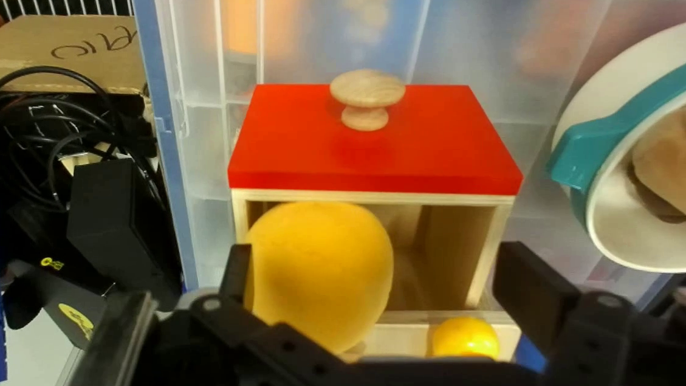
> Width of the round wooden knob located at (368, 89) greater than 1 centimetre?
yes
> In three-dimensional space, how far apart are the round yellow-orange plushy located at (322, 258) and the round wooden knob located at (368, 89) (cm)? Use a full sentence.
A straight line from the round yellow-orange plushy located at (322, 258) to the round wooden knob located at (368, 89) would be 7.5 centimetres long.
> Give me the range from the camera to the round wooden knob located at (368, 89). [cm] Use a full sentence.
The range from the camera to the round wooden knob located at (368, 89) is 18.9 centimetres.
